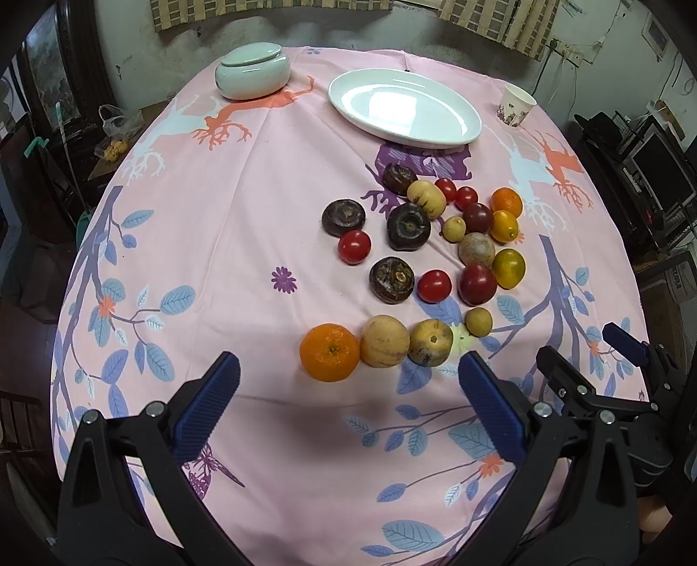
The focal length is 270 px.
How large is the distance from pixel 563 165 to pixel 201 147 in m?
0.652

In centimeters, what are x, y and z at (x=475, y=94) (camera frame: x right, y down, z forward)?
(28.6, -41.1, 44.8)

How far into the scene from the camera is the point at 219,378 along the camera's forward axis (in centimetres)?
9.0

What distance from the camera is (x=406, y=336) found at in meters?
0.200

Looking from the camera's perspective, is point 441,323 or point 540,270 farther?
point 540,270

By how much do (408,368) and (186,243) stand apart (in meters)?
0.253

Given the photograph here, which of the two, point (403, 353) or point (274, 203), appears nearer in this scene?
point (403, 353)

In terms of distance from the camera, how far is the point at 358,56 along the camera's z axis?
1.541ft

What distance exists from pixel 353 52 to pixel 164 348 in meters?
0.704

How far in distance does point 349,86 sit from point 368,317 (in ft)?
1.297

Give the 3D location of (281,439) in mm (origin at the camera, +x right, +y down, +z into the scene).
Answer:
(-55, 134, 186)

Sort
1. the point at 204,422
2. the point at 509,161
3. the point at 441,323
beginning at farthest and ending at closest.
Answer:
the point at 509,161, the point at 441,323, the point at 204,422

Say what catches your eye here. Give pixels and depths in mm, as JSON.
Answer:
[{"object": "pale green lidded jar", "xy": [253, 71], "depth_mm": 319}, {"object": "tan striped melon-like fruit", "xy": [384, 341], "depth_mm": 196}, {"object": "mandarin", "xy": [330, 353], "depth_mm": 189}, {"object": "small longan", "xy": [478, 321], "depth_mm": 227}]

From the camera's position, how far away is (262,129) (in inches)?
13.02

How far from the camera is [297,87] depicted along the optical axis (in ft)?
1.295

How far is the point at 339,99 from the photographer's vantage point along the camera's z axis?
1.172 feet

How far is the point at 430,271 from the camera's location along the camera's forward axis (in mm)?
241

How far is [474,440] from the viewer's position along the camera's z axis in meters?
0.190
